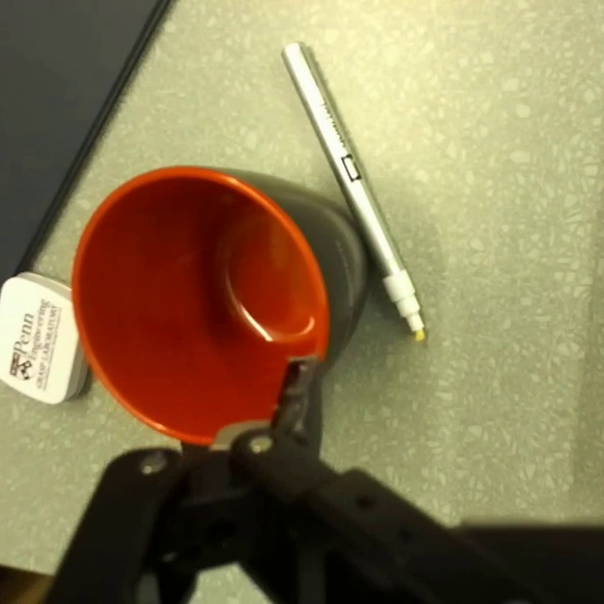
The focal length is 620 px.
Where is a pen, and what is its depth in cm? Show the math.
Pixel: (358, 193)
Edges: (291, 43), (422, 339)
Size in pixels = √((422 − 291)² + (339 − 43)²) = 324 px
Actual size ≈ 13.0 cm
Distance from the camera = focal length × actual size ÷ size in pixels = 620 × 13.0 ÷ 324 = 24.9 cm
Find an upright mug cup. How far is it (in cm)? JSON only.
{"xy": [183, 277], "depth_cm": 25.1}
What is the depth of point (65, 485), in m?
0.34
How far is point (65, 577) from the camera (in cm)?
8.3
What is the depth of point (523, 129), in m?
0.23
